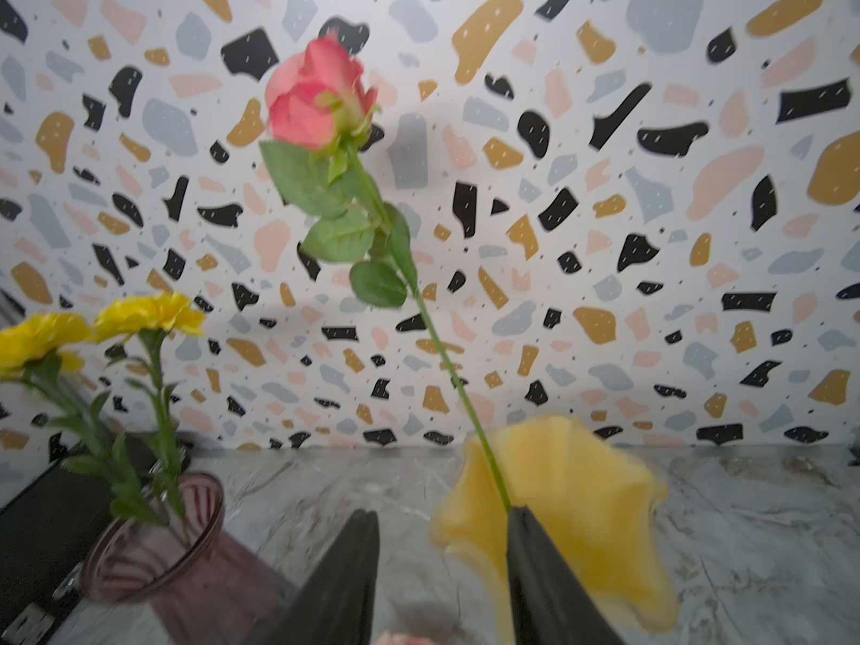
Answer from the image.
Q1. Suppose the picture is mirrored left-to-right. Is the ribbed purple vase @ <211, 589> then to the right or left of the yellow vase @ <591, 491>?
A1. right

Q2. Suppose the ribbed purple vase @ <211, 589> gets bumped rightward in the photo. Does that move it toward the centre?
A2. yes

